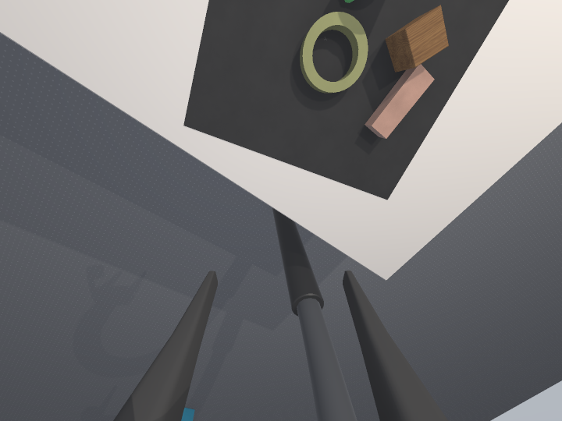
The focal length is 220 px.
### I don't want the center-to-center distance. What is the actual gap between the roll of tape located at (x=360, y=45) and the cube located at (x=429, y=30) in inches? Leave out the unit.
1.7

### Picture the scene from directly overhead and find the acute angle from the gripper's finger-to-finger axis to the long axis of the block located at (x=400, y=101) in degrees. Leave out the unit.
55

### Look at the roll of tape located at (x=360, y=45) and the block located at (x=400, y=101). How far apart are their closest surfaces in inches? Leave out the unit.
2.8

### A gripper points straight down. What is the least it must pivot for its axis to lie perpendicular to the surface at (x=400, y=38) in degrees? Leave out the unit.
90

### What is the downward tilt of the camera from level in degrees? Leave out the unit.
64

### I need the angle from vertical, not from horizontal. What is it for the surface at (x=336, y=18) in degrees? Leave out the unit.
90

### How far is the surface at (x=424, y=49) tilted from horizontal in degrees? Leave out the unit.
0

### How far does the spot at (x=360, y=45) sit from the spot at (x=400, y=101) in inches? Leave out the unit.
4.7

